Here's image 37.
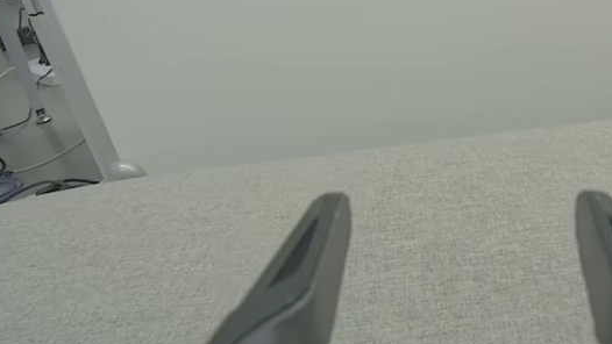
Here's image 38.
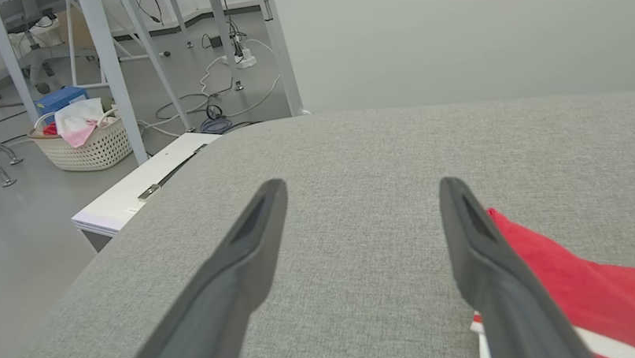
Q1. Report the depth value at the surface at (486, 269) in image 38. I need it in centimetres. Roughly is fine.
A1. 8

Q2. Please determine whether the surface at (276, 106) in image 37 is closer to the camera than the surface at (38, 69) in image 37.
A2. Yep

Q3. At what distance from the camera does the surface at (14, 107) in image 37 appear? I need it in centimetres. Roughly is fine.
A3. 176

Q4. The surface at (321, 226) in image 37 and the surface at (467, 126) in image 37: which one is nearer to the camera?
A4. surface at (321, 226) in image 37

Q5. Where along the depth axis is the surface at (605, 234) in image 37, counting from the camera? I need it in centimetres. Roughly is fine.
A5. 9

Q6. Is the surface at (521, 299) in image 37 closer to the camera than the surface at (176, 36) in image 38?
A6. Yep

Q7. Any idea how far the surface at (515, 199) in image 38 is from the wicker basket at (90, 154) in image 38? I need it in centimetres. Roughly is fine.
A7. 138

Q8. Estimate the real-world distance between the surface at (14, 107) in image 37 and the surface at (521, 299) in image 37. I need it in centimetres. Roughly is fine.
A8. 178

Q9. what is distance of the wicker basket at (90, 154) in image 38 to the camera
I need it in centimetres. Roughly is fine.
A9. 131

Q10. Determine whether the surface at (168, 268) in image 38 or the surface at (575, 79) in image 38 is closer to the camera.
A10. surface at (168, 268) in image 38

